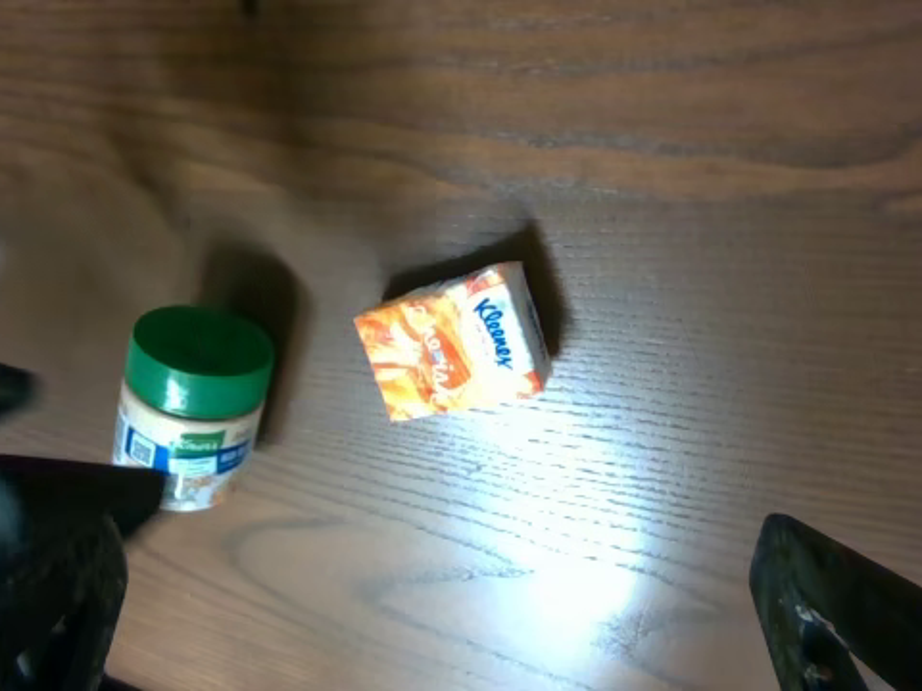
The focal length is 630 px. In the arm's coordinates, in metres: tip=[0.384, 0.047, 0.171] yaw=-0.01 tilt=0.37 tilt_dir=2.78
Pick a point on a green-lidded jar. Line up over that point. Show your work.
Green-lidded jar: at (198, 365)
Where the gripper would land: (585, 304)
Gap right in the image ≈ -0.162 m
Gap up in the image ≈ -0.033 m
Image right, in the arm's axes = (cos(yaw), sin(yaw)) = (cos(-0.01), sin(-0.01)) = (1.000, -0.010)
Image up, in the arm's axes = (-sin(yaw), cos(yaw)) = (0.010, 1.000)
Move = gap right · image right + gap up · image up = -0.162 · (1.000, -0.010) + (-0.033) · (0.010, 1.000) = (-0.162, -0.031) m
Goal = tip + move = (0.384, 0.047) + (-0.162, -0.031) = (0.222, 0.016) m
Distance to move = √((-0.162)² + (-0.031)²) = 0.165 m
Lined up before the move (within 0.02 m)? 0.165 ≥ 0.02, so no
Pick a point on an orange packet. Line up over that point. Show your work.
Orange packet: at (450, 338)
Where the gripper would land: (585, 304)
Gap right in the image ≈ -0.049 m
Gap up in the image ≈ -0.012 m
Image right, in the arm's axes = (cos(yaw), sin(yaw)) = (cos(-0.01), sin(-0.01)) = (1.000, -0.010)
Image up, in the arm's axes = (-sin(yaw), cos(yaw)) = (0.010, 1.000)
Move = gap right · image right + gap up · image up = -0.049 · (1.000, -0.010) + (-0.012) · (0.010, 1.000) = (-0.049, -0.012) m
Goal = tip + move = (0.384, 0.047) + (-0.049, -0.012) = (0.335, 0.035) m
Distance to move = √((-0.049)² + (-0.012)²) = 0.050 m
Lined up before the move (within 0.02 m)? 0.050 ≥ 0.02, so no
